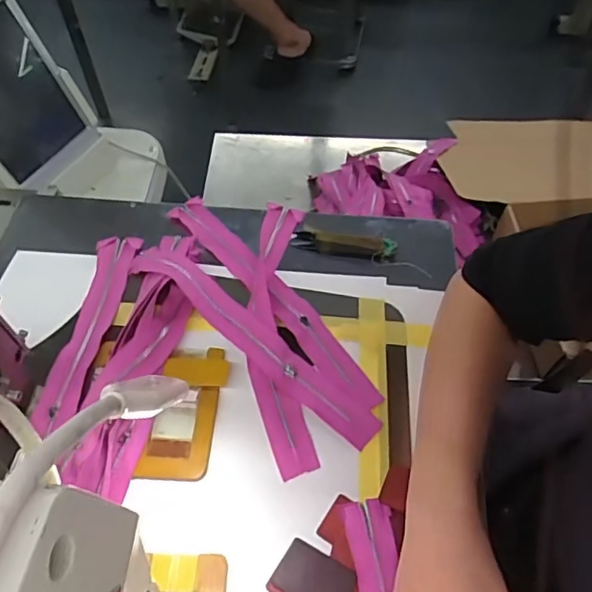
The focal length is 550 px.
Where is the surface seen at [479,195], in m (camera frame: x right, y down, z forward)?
(0.423, -0.232, 1.253)

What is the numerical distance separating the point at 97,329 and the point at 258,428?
174 mm

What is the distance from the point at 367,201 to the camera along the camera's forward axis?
87.6cm

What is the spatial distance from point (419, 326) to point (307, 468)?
16.9 cm

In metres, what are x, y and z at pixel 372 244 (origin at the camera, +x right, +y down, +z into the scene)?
(0.078, -0.053, 0.555)

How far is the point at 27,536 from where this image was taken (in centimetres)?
16.4

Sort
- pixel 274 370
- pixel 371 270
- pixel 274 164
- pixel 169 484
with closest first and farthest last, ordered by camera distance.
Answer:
pixel 169 484, pixel 274 370, pixel 371 270, pixel 274 164

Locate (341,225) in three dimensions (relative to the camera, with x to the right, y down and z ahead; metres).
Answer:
(0.048, -0.073, 0.571)

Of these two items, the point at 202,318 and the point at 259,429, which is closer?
the point at 259,429

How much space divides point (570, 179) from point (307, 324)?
96.8cm

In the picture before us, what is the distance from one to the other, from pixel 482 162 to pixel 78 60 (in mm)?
1305

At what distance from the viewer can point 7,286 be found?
50.0cm

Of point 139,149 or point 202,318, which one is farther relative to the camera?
point 139,149

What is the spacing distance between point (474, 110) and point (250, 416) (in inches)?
90.56

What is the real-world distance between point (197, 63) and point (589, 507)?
2082 mm

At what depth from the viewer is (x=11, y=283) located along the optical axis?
0.503 m

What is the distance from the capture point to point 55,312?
50.0 centimetres

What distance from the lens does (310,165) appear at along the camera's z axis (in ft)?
3.363

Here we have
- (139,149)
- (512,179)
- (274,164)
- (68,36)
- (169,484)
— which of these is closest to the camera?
(169,484)

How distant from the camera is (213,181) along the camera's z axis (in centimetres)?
100.8

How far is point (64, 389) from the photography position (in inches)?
17.78

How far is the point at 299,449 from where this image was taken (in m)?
0.441

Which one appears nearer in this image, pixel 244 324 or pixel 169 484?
pixel 169 484
